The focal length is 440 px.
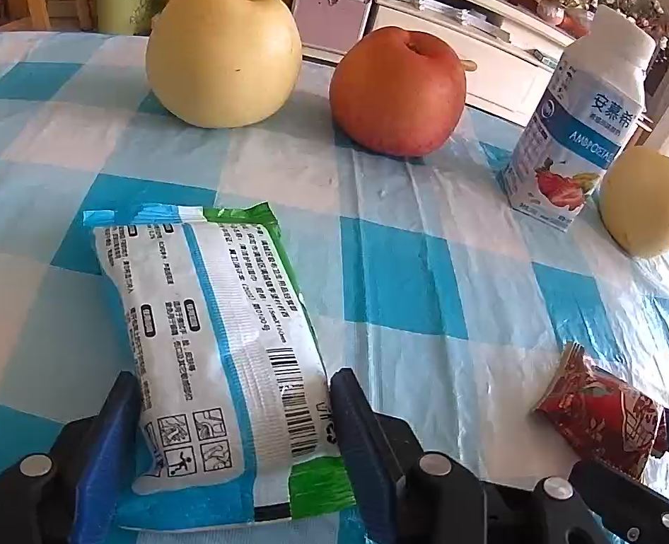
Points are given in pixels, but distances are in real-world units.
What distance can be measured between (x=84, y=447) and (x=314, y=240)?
0.126m

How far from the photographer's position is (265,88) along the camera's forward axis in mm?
191

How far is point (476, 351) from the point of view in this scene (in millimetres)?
169

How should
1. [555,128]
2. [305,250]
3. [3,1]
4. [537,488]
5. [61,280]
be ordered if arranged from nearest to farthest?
1. [537,488]
2. [61,280]
3. [305,250]
4. [555,128]
5. [3,1]

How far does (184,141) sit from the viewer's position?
19.8cm

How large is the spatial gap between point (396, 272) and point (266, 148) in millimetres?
92

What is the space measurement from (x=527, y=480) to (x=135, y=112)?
25.2 cm

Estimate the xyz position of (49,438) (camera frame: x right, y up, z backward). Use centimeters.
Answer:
(-7.9, -4.9, -9.8)

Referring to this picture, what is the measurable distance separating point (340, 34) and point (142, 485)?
1.258m

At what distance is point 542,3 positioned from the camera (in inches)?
43.63

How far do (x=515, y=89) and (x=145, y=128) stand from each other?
136.6 cm

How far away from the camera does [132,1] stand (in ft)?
3.482

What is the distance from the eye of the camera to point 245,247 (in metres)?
0.139

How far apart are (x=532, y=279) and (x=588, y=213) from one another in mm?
125

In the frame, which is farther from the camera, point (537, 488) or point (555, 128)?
point (555, 128)

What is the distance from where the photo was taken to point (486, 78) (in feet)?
4.018

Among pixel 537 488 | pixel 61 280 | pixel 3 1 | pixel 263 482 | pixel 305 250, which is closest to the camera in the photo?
pixel 537 488

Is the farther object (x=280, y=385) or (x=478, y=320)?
(x=478, y=320)

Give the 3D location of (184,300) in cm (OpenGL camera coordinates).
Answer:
(-4.1, -0.8, -11.4)

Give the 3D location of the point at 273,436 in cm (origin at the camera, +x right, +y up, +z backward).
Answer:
(-1.4, -4.0, -10.0)

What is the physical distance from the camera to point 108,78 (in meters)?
0.222

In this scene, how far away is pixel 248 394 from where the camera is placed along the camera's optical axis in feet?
0.335
